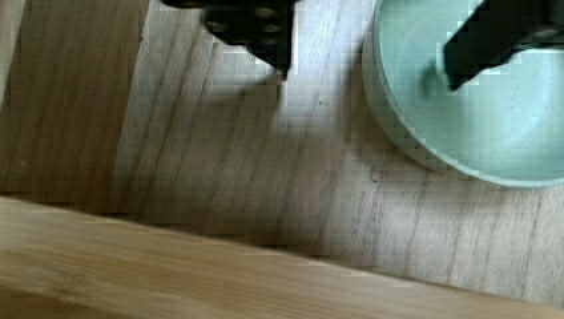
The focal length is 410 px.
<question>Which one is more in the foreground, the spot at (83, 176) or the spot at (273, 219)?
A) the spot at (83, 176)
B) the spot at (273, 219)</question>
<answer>A) the spot at (83, 176)</answer>
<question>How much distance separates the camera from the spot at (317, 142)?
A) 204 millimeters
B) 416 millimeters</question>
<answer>A) 204 millimeters</answer>
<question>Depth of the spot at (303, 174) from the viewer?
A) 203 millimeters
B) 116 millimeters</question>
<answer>A) 203 millimeters</answer>
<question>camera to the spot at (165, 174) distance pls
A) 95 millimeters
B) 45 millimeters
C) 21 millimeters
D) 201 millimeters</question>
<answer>D) 201 millimeters</answer>
